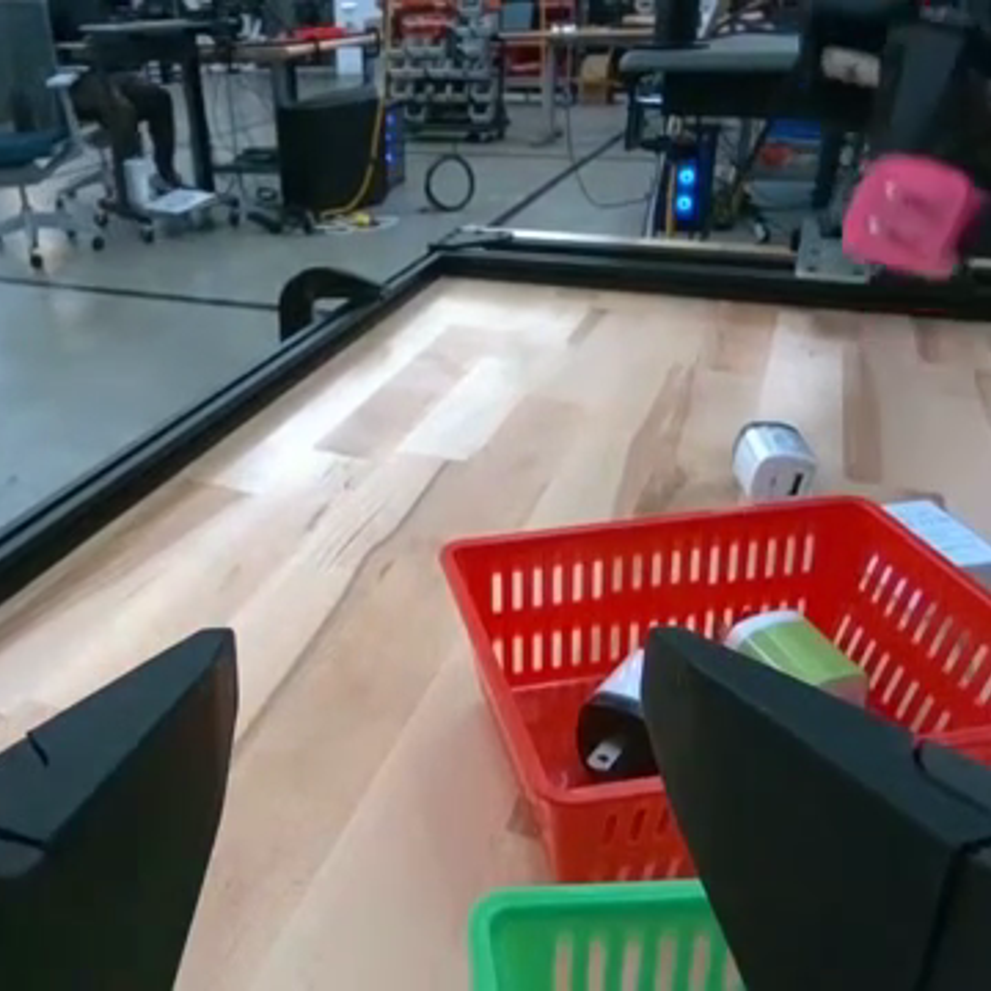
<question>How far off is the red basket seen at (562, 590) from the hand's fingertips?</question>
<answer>7.9in</answer>
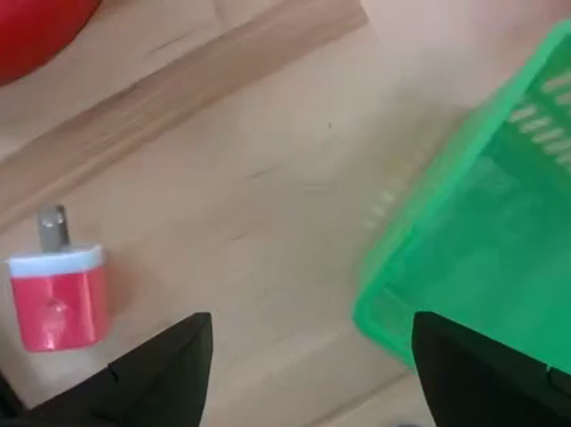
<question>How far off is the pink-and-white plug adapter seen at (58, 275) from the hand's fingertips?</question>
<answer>4.0in</answer>
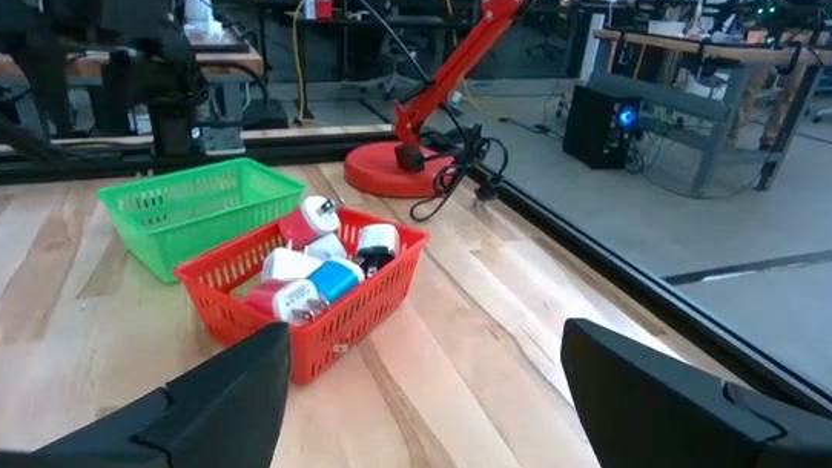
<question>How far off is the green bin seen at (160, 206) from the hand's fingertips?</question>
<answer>17.2in</answer>
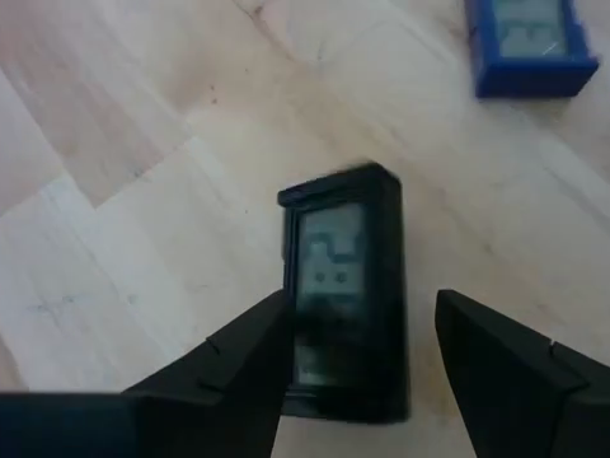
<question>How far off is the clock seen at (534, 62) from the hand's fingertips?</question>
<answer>3.6in</answer>
